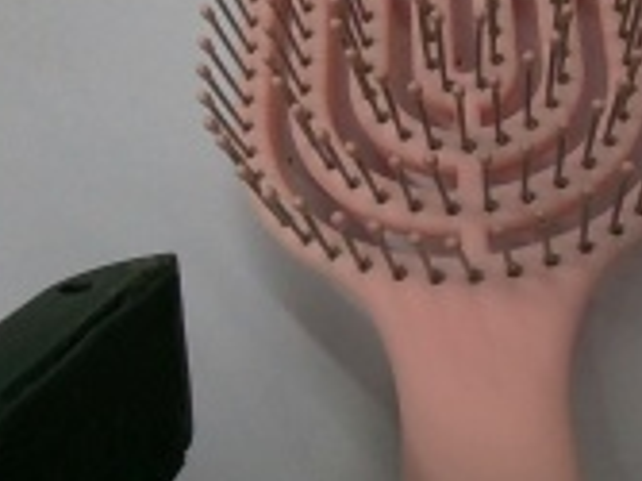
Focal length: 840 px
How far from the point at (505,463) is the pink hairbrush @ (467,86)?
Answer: About 5.1cm apart.
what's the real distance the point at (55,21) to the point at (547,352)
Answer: Best guess: 10.3cm.
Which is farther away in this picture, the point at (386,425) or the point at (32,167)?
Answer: The point at (32,167) is farther.
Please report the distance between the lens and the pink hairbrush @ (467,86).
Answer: That's 11.5cm.
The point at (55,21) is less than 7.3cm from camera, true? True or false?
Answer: false
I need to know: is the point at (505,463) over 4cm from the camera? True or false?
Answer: true
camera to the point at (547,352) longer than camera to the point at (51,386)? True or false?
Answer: true
